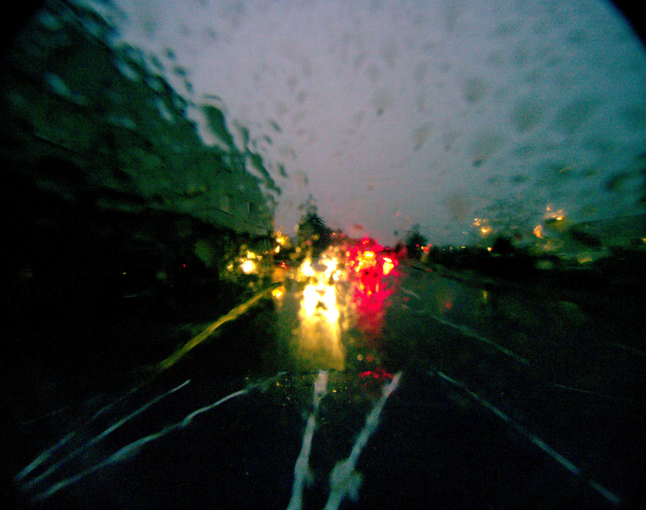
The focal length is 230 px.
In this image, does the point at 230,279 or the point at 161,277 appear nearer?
the point at 161,277

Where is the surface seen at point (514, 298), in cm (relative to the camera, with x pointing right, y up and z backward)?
(723, -155, -862)

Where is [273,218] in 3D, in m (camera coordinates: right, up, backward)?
(-5.60, 4.24, -24.88)

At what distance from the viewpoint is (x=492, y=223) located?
24.1 m

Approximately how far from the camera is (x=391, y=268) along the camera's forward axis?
51.1 m

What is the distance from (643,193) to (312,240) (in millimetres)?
42252

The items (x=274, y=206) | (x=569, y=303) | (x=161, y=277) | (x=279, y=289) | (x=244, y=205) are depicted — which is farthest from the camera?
(x=274, y=206)

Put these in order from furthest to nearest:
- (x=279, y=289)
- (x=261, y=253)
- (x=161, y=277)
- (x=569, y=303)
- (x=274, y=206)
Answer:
(x=274, y=206) > (x=261, y=253) > (x=279, y=289) > (x=569, y=303) > (x=161, y=277)

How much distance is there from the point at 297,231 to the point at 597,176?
4385 centimetres

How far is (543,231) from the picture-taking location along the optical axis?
71.9 feet

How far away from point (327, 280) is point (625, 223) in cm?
1202

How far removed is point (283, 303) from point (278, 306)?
52 centimetres

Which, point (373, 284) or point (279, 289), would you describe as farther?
point (373, 284)

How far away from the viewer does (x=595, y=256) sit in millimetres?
17383

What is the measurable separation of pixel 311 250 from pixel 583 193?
4002 centimetres

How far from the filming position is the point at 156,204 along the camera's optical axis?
9029 millimetres

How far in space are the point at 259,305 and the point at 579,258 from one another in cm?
2368

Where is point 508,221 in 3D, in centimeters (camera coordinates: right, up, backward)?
(1859, 361, -2289)

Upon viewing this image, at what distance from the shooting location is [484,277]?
46.3 ft

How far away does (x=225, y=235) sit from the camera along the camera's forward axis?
14494 mm

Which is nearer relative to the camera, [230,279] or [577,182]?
[577,182]

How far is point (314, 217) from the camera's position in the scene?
165 ft

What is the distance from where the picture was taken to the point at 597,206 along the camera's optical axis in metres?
6.71
